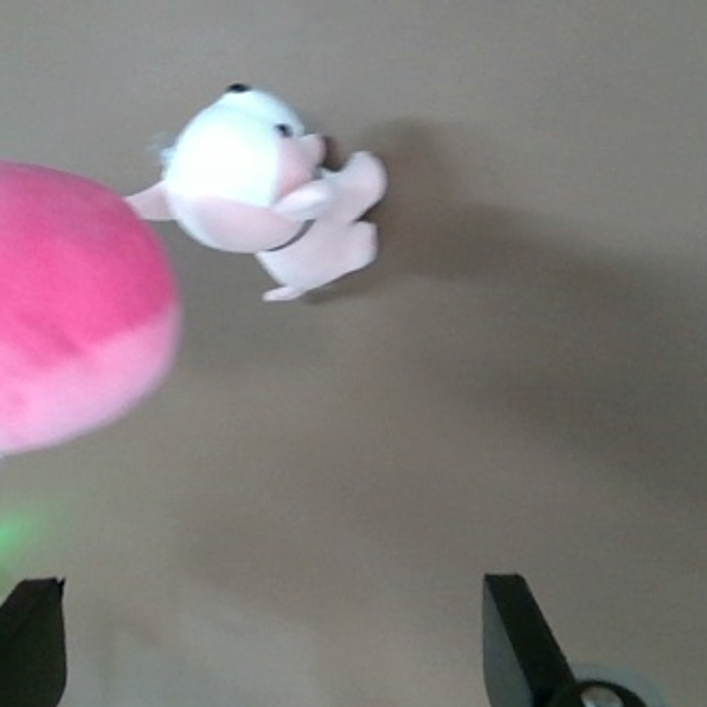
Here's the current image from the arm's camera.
Operator: How far do I need to slide sideways to line up with the toy @ <3, 307>?
Robot: Left 12.1 centimeters
Operator: In the wrist image, what vertical offset does the toy @ <3, 307> have from the end effector's pointing axis?
Robot: Up 3.6 centimeters
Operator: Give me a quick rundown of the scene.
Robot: A pale plush animal lies on a plain grey-brown surface, with a bigger two-tone pink plush object partly cut off at the left edge. Black gripper fingers show at the bottom corners, and there's a faint green glow at the lower left.
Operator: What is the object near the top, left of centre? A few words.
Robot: A small white and pink plush animal
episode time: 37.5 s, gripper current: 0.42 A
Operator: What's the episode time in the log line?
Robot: The episode time is 37.5 s.
Operator: How far does the hand have to reach forward to get level with the toy @ <3, 307>?
Robot: About 18.3 centimeters
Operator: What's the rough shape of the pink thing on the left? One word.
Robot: Round
